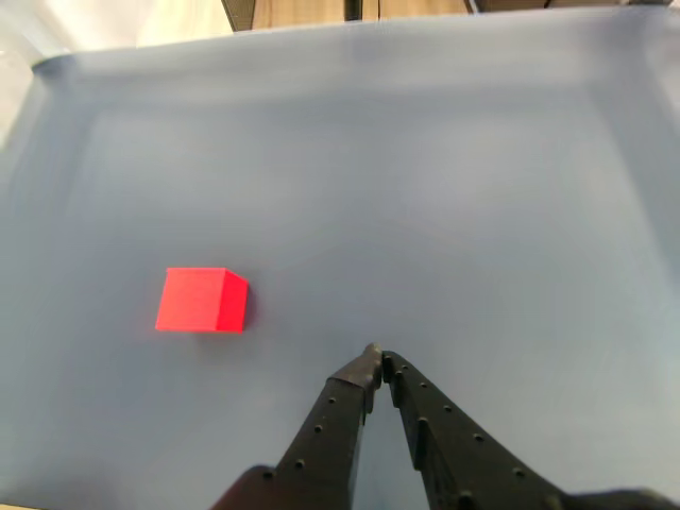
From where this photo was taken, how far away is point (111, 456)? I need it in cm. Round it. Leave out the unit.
17
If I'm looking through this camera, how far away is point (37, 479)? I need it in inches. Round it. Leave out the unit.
7
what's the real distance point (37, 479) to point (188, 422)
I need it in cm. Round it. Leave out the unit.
12
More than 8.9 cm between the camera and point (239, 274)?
yep
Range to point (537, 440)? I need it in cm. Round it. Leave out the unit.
15
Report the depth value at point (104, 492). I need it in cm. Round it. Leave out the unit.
16
